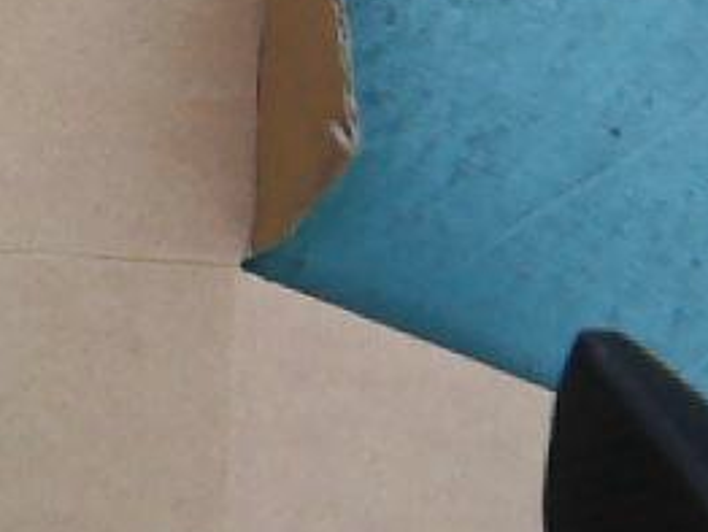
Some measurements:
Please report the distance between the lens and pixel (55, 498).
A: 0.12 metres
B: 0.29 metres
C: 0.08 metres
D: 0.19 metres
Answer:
B
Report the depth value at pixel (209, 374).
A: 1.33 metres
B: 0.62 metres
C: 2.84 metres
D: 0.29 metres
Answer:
D
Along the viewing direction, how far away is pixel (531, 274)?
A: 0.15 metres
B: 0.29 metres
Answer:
B
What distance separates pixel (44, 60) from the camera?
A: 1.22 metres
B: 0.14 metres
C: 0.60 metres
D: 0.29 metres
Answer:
D
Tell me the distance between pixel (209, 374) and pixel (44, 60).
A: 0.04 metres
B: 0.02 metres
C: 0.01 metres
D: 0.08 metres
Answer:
D
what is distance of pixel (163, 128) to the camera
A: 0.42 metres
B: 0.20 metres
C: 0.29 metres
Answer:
C
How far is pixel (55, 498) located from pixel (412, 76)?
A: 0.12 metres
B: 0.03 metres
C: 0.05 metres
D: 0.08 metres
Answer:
A
